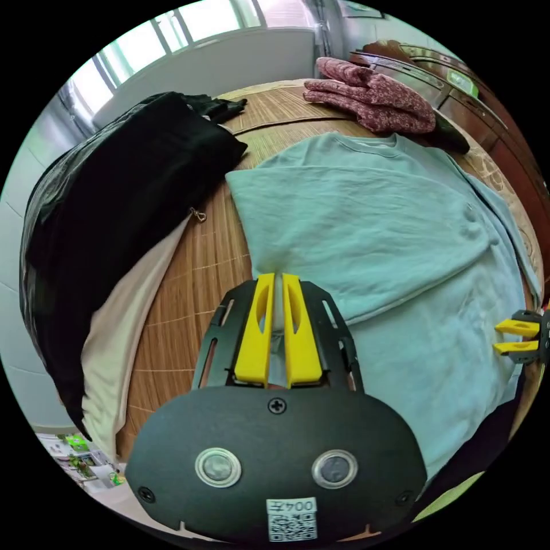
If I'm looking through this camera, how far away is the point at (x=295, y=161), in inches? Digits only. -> 10.3
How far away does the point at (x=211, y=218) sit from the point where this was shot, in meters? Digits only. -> 0.261
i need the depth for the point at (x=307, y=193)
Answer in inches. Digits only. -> 9.3
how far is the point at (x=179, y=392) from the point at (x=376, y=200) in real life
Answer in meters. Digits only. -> 0.429
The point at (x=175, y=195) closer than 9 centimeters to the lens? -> no
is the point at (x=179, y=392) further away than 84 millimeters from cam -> yes
